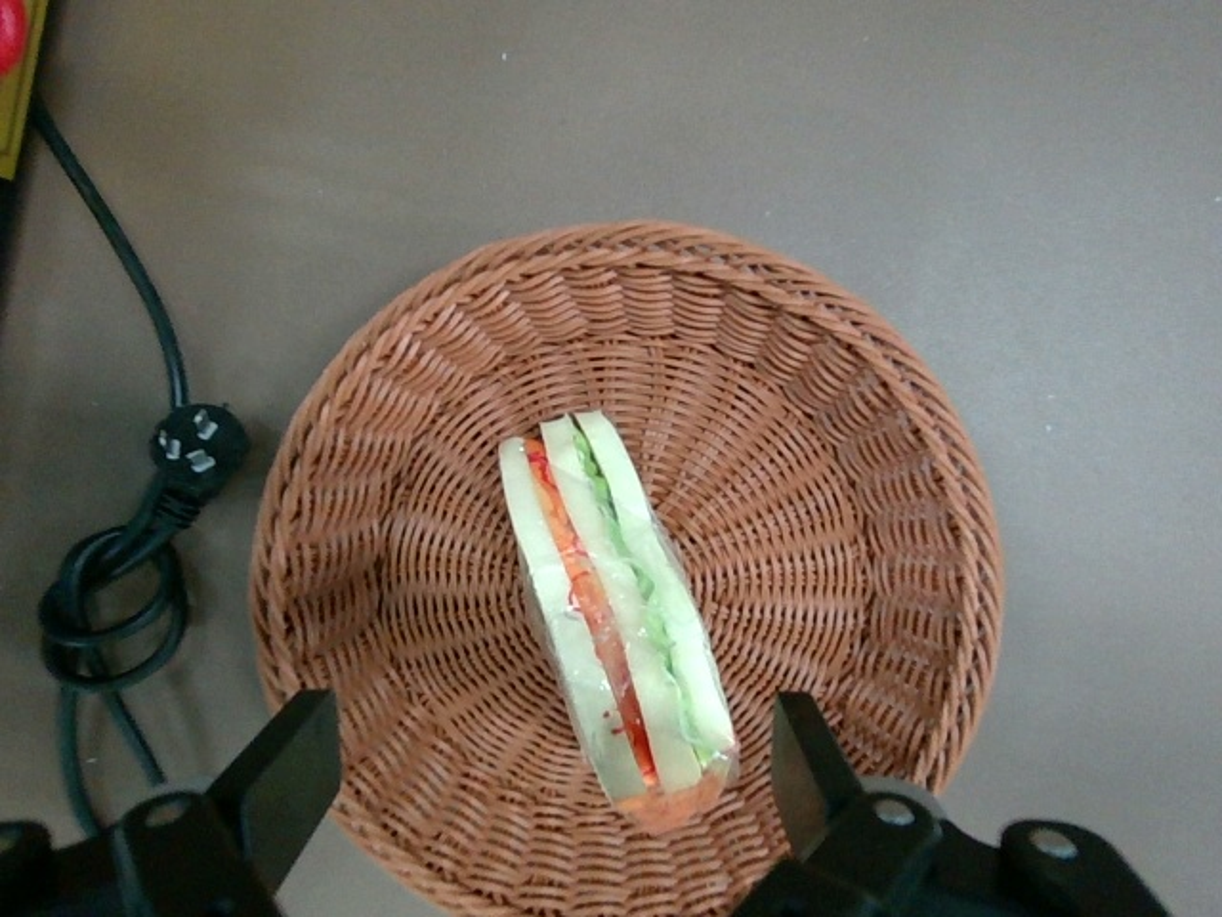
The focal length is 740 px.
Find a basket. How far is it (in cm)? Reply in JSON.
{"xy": [841, 495], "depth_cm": 32.2}
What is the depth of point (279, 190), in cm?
32.4
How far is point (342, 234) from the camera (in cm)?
32.6
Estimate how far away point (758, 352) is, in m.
0.309
